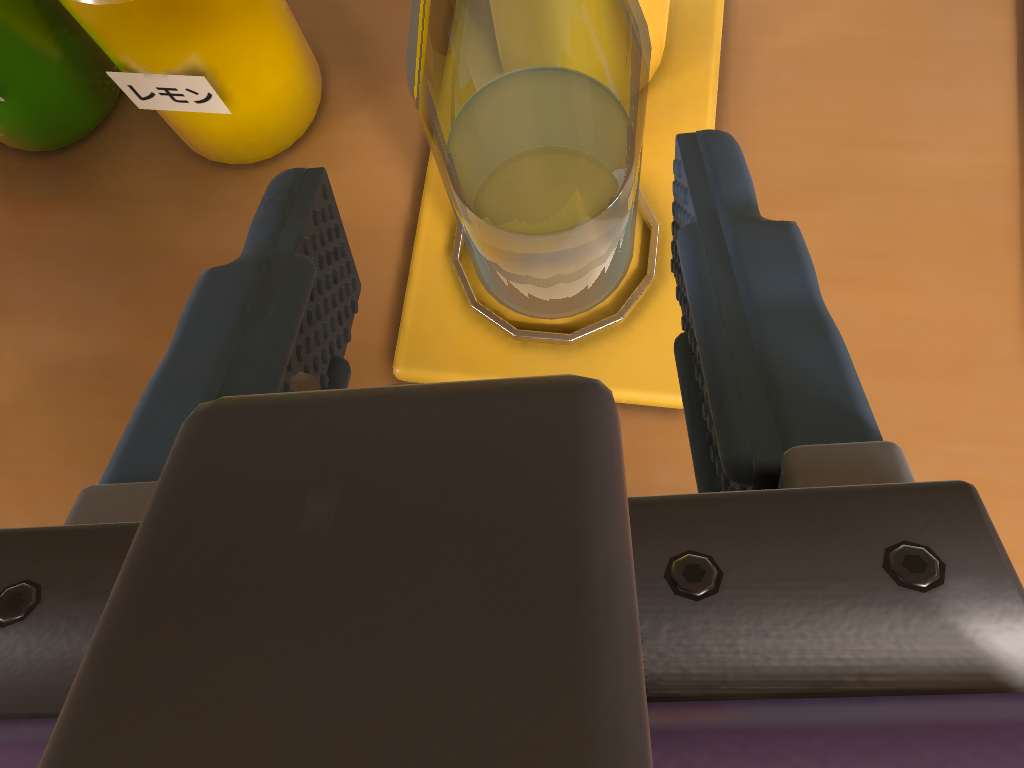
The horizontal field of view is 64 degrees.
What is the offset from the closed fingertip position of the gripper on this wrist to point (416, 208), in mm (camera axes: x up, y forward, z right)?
(64, 292, -51)

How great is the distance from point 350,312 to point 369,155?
0.327m

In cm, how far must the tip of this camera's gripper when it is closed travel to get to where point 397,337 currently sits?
27.9

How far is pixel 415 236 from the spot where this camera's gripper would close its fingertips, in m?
0.283

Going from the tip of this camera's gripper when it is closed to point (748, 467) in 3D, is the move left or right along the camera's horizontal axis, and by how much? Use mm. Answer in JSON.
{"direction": "right", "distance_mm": 27}

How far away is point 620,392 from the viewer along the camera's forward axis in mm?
394

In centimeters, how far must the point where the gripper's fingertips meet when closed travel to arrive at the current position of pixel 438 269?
26.9

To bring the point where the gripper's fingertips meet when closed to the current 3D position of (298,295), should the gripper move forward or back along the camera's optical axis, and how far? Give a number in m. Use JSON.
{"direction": "back", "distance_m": 0.032}

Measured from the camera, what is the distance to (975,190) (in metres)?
0.416

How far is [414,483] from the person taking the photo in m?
0.051

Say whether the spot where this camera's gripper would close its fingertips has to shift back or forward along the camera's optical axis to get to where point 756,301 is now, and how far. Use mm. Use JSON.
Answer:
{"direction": "back", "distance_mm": 48}

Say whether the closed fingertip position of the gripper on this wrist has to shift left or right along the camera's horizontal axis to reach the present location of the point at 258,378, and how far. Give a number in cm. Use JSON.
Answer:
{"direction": "left", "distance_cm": 3.3}

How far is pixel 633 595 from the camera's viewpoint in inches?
1.82

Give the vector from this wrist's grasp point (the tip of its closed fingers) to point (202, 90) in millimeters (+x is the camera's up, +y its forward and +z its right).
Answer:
(109, 237, -147)

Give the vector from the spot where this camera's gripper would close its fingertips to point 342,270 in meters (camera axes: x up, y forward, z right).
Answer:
(-0.011, -0.002, -0.030)

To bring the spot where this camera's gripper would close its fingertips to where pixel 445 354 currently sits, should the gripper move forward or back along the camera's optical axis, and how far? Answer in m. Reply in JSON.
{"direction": "forward", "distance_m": 0.252}

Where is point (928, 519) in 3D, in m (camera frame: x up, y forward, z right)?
(-0.012, 0.070, 0.036)

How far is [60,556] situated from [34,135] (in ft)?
1.558

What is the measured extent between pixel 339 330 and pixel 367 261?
300 millimetres

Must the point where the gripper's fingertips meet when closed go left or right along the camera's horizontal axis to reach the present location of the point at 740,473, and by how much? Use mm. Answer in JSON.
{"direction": "right", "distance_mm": 26}
